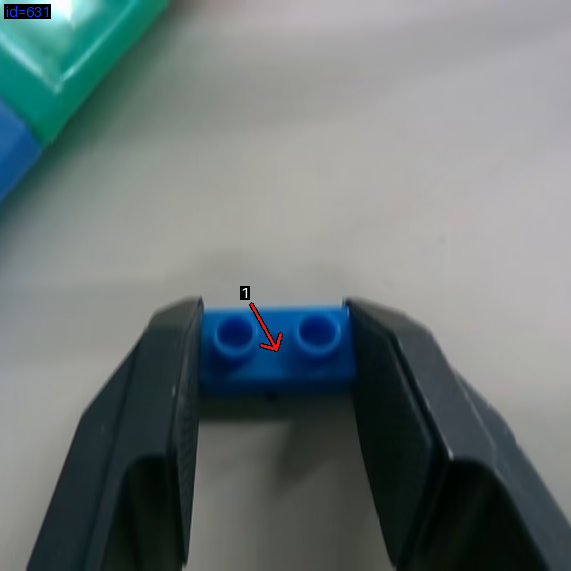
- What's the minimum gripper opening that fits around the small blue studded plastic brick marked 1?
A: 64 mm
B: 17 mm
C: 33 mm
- B
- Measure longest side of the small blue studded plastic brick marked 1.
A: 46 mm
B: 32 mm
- B
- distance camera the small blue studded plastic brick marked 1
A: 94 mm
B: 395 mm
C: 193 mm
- A
